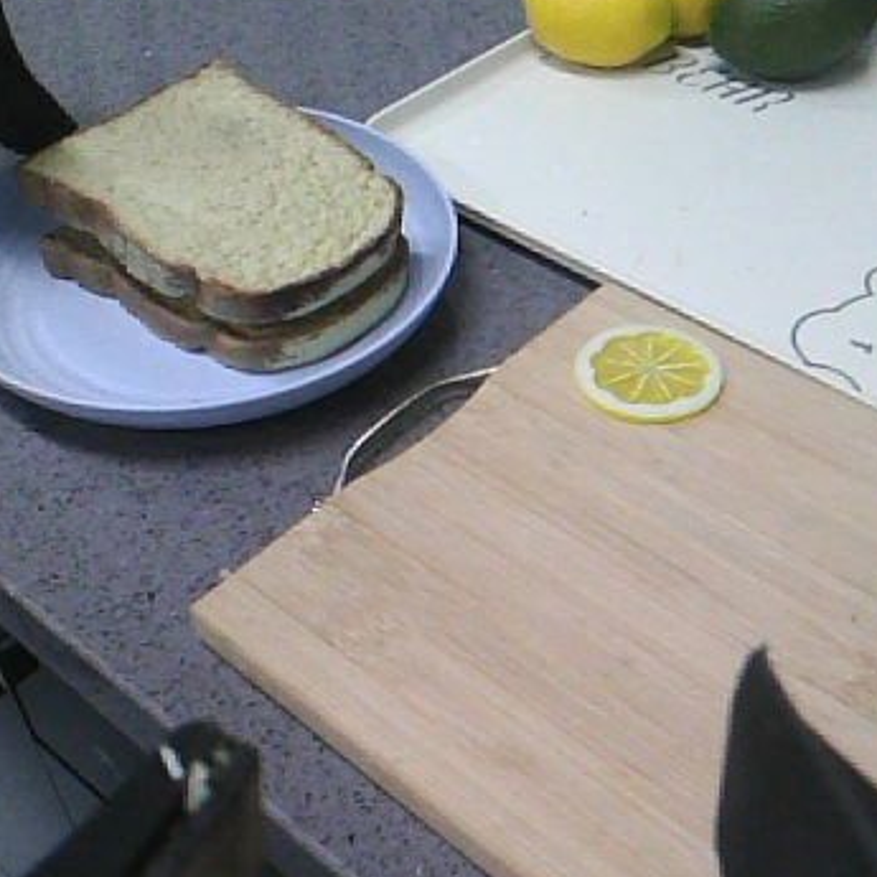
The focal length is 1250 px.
Question: Measuring the gap starting at the gripper and ending at the lemon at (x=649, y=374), which direction would the ruler point, from the camera's view, right or left?
Answer: Right

Question: To push the lemon off the farther of the photo's left and right edges, which side of it do I poke, left or right?
Answer: Right

